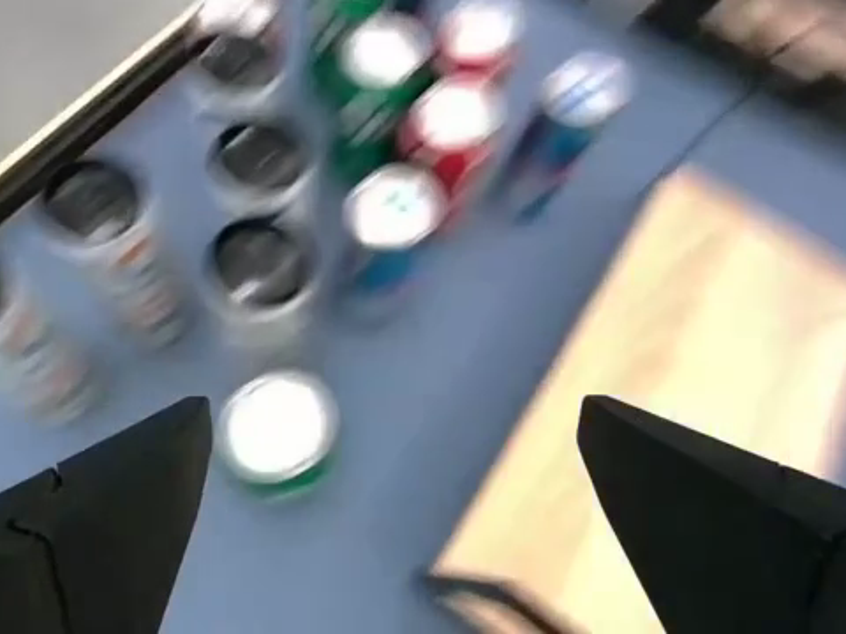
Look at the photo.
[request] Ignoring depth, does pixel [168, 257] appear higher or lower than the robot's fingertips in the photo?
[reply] In the photo, pixel [168, 257] appears higher than the robot's fingertips.
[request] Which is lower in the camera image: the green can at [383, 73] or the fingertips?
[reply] The fingertips are lower in the camera image.
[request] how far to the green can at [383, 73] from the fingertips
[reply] 33.6 centimeters.
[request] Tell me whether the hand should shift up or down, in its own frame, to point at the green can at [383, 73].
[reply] In gripper coordinates, pointing straight at the green can at [383, 73] requires the gripper to move up.
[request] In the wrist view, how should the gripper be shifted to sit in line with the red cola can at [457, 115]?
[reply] The offset is 6.5 centimeters right and 5.4 centimeters up.
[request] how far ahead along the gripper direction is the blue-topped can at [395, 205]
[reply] Approximately 23.8 centimeters.
